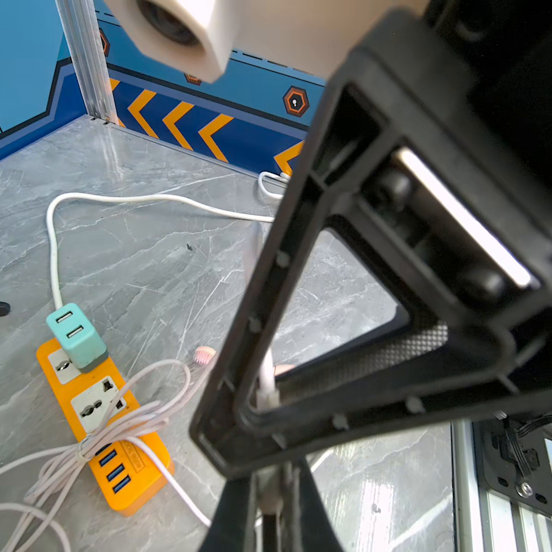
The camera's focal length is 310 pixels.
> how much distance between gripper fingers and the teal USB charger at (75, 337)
roughly 22.2 centimetres
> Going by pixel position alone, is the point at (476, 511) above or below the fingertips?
below
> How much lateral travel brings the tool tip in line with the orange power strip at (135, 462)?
left by 10.6 centimetres
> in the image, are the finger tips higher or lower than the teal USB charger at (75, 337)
lower
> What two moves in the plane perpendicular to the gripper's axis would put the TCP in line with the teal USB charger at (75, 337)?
left by 15.8 centimetres, then down by 7.1 centimetres
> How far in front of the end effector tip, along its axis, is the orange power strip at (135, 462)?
roughly 9.1 centimetres
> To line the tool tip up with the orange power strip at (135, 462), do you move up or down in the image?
down
